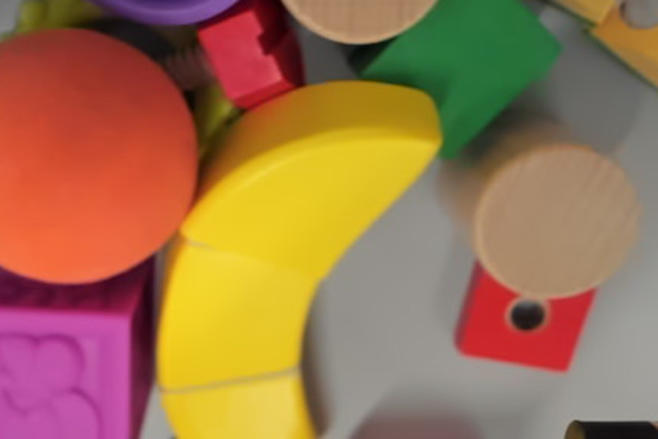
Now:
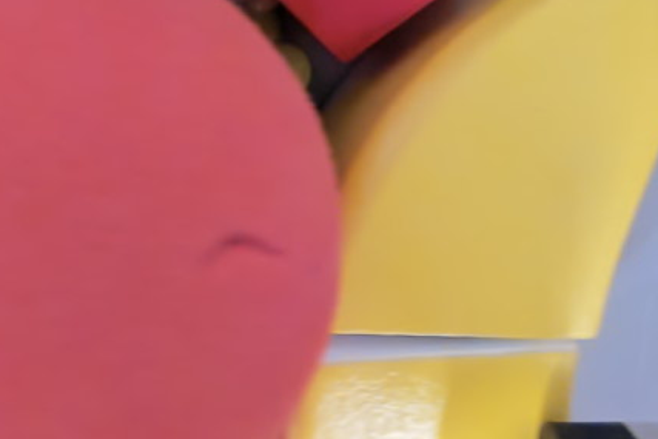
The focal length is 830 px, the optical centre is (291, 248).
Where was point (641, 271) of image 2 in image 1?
[386, 245]
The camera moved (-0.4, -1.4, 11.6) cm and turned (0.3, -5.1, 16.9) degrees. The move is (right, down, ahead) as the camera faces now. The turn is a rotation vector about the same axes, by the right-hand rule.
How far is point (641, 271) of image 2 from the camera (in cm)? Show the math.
In image 1: (386, 245)
Lens distortion: small
Corrected for the turn = (386, 245) rotated by (-0.3, 5.1, -16.9) degrees = (456, 210)
Shift in x = 456 - 641 = -185 px
Pixels from centre = 456 - 291 = 165 px
Depth = (focal length * move right - pixels from centre * move ahead) / shift = (830 * (-0.4) - 165 * 11.6) / (-185) = (-332 - 1914) / (-185) = -2246 / (-185) = 12.1 cm
